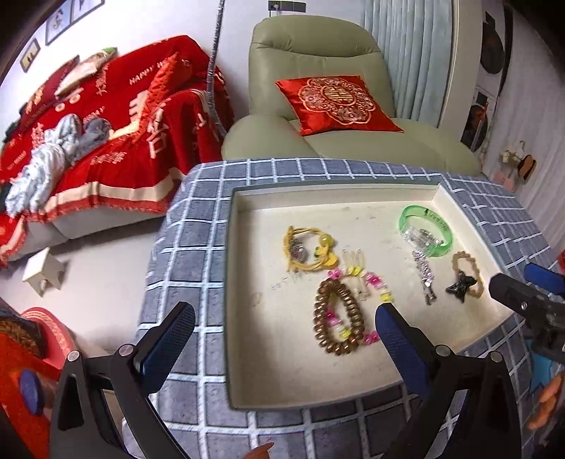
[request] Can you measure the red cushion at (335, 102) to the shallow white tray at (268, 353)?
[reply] Taking depth into account, the red cushion at (335, 102) and the shallow white tray at (268, 353) are 83.4 cm apart.
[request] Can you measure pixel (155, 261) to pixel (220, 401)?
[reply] Taking depth into account, pixel (155, 261) and pixel (220, 401) are 15.7 cm apart.
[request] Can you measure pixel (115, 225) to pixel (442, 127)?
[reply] Taking depth into account, pixel (115, 225) and pixel (442, 127) are 177.4 cm apart.
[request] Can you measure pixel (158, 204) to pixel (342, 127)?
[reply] Taking depth into account, pixel (158, 204) and pixel (342, 127) are 71.8 cm apart.
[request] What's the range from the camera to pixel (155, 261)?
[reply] The depth at pixel (155, 261) is 20.6 cm.
